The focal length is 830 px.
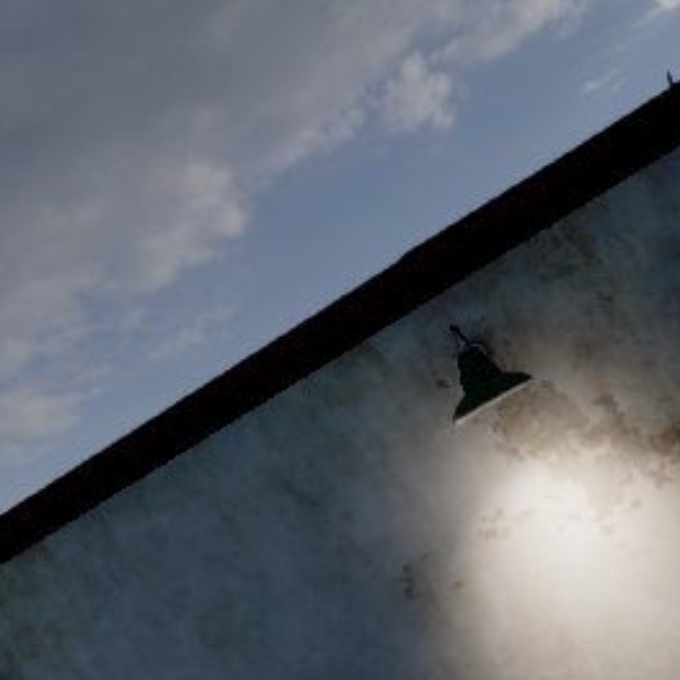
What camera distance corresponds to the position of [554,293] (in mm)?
4516

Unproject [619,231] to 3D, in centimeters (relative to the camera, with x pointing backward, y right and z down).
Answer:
(-445, 147, -53)

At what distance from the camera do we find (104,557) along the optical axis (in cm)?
513

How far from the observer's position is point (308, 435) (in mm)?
4829

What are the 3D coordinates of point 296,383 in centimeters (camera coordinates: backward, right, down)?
(-488, -25, 29)

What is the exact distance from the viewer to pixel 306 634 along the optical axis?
15.5 feet

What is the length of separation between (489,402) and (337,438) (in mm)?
979

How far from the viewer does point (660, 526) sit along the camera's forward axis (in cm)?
425

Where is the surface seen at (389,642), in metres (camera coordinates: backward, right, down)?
(-4.59, 0.29, 1.77)

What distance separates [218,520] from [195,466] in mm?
361

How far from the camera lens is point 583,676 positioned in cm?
428

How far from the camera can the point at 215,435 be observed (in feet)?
16.4

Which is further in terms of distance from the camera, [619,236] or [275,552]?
[275,552]

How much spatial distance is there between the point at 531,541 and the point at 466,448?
63 centimetres

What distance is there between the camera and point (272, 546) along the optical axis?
15.9ft

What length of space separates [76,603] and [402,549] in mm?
2186

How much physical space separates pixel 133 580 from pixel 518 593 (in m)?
2.39

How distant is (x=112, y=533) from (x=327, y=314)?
1960 millimetres

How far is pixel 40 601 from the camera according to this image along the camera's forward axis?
524 centimetres
